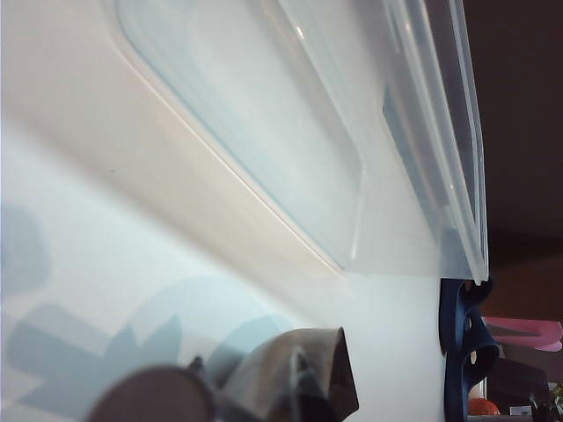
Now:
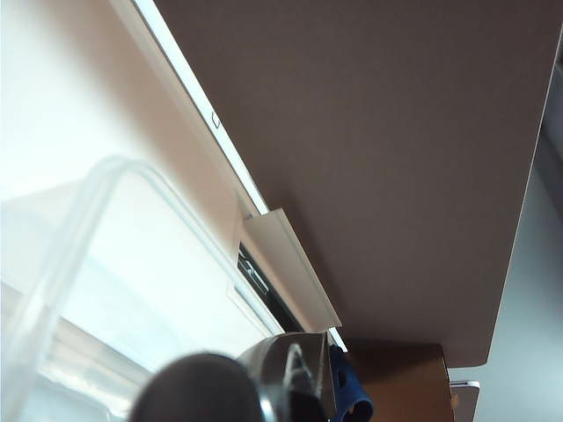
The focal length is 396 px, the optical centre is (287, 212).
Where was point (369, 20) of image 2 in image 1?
out of view
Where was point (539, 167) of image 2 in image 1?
out of view
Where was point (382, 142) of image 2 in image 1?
out of view
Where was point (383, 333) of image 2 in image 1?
[508, 221]
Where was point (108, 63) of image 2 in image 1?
out of view
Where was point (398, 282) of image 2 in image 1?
[538, 152]
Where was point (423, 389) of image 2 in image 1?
[547, 280]
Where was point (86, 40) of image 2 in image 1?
out of view
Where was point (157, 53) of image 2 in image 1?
out of view
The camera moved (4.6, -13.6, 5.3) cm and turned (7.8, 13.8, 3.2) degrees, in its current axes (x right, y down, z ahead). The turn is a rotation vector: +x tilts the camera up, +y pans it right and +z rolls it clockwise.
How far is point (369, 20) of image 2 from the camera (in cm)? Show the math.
In image 1: out of view, so can't triangulate
Depth by eye ≈ 31.3 cm
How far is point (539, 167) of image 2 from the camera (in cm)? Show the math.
In image 1: out of view, so can't triangulate
Depth by eye ≈ 370.4 cm
